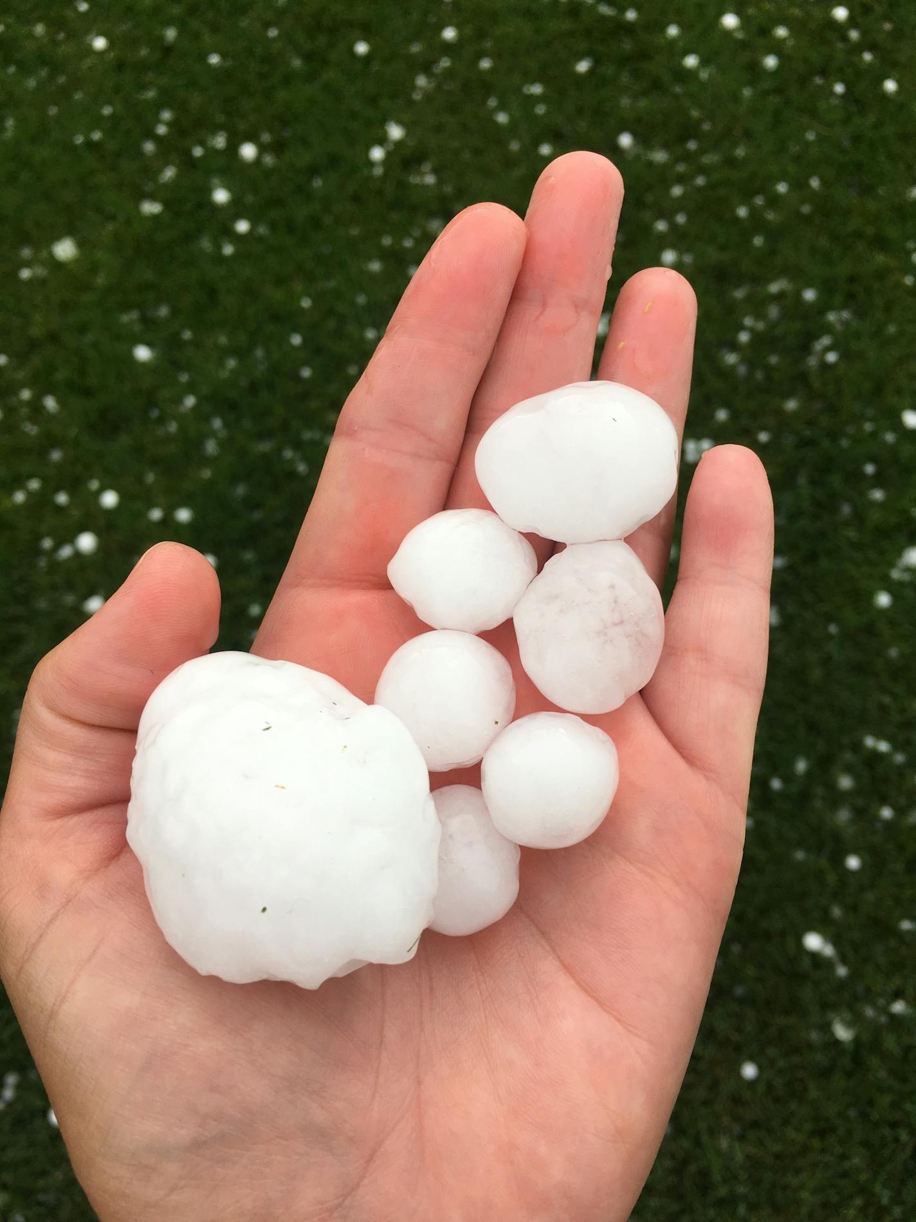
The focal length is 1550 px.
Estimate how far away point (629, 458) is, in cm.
26.2
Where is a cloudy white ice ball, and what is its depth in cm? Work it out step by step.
Position in the image: (281, 823)
Edges: (176, 670), (376, 961)
Size in pixels = sqrt((376 - 176)^2 + (961 - 670)^2) = 353 px
Physical size ≈ 5.3 cm
Depth = focal length * physical size / size in pixels = 1550 * 5.3 / 353 = 23.3 cm
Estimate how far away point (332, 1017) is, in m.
0.240
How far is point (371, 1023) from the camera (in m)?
0.242
